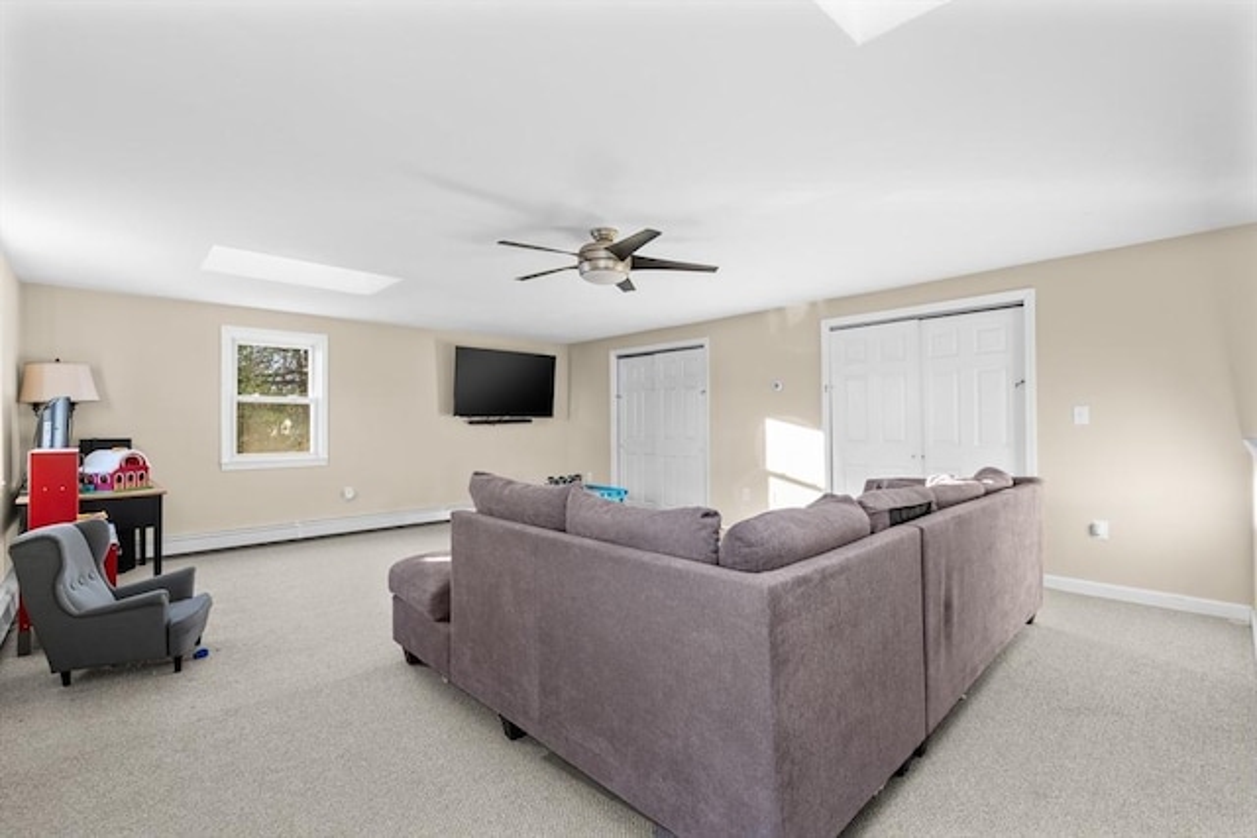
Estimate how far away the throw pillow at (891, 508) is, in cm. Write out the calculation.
Endpoints: (866, 513), (931, 492)
Real size ≈ 24.9 cm
Size in the image = √((931 − 866)² + (513 − 492)²) = 68 px
Focal length ≈ 590 px
Distance = focal length × real size / size in the image = 590 × 24.9 / 68 = 216.0 cm
